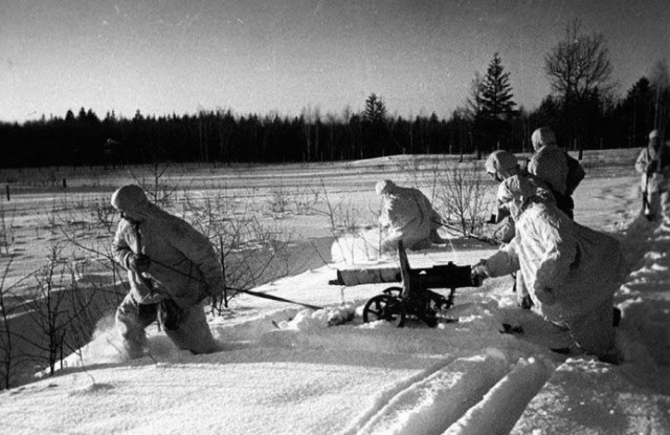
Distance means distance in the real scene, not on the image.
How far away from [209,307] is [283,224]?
22.5 ft

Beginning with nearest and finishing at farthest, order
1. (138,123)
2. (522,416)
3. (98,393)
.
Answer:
(522,416)
(98,393)
(138,123)

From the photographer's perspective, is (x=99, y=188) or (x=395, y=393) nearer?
(x=395, y=393)

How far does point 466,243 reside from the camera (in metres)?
8.91

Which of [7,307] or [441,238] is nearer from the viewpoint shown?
[7,307]

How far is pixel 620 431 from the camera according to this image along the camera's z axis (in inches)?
93.3

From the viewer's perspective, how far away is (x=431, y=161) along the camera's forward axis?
14883mm

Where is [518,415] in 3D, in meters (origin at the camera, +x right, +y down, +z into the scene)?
(1.03, 1.11, 2.74)

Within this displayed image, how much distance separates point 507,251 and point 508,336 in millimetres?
695

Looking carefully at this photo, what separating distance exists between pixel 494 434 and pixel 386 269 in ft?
7.15

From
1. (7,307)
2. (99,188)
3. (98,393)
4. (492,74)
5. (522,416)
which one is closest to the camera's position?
(522,416)

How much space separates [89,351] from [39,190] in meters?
25.3

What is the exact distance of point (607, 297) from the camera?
11.0 ft

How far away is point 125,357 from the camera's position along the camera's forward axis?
14.5 feet

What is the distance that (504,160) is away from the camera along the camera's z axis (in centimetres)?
545

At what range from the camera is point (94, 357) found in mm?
4531

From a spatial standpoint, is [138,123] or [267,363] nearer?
[267,363]

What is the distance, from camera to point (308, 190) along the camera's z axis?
2197 cm

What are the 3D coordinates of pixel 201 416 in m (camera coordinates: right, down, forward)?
(-0.79, 1.18, 2.90)

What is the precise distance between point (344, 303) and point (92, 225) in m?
11.1

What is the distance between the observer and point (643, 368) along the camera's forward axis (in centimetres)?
298

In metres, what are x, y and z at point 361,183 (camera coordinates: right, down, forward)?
(1.24, -1.55, 22.69)

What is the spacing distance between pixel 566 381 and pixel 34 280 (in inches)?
340
